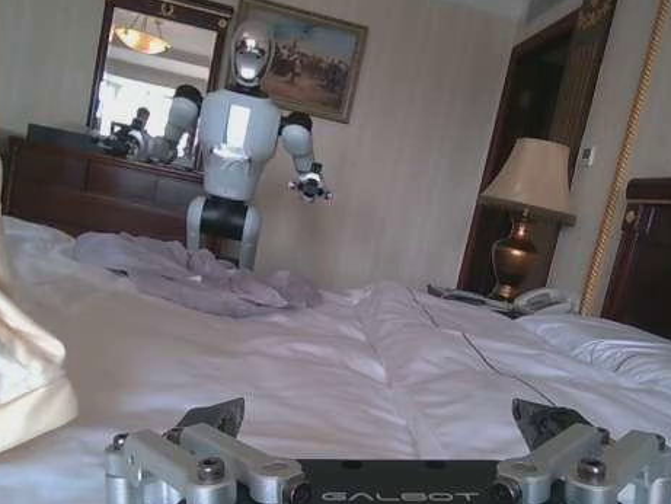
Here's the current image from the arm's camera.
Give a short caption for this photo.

Humanoid robot beside an unmade bed

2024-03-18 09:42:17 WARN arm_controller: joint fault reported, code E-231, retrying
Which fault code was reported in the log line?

The log line reports fault code E-231.

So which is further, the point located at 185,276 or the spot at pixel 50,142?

The spot at pixel 50,142.

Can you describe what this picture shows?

A white and black humanoid robot stands beyond a bed with rumpled white bedding, with a mirror, a framed painting and a table lamp in the room and a gripper in the foreground.

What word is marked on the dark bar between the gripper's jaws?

GALBOT

